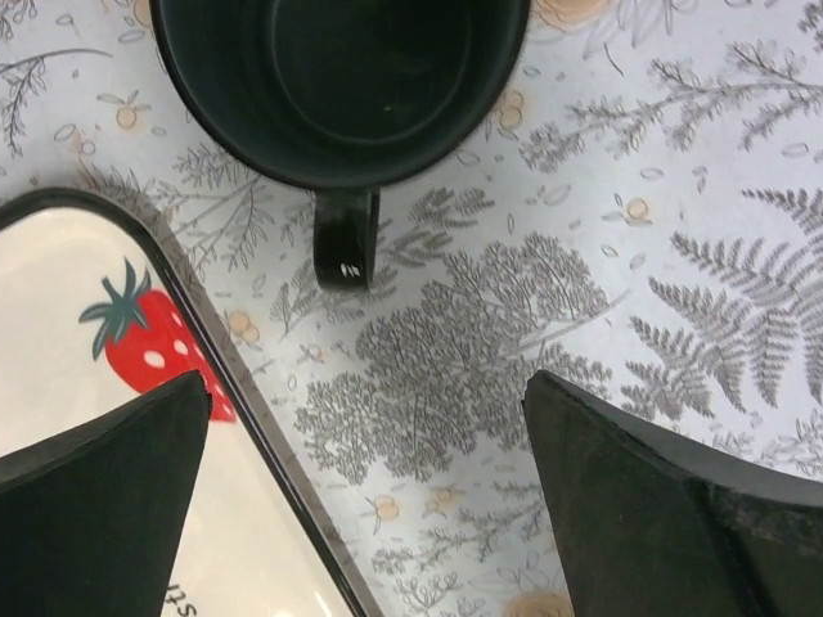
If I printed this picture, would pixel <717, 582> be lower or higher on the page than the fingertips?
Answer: Lower
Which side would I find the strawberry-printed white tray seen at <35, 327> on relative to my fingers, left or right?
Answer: left
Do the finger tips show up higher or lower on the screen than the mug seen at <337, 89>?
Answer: Lower
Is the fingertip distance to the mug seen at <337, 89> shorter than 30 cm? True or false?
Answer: True
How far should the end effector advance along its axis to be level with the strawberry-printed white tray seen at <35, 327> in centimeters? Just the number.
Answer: 8.0
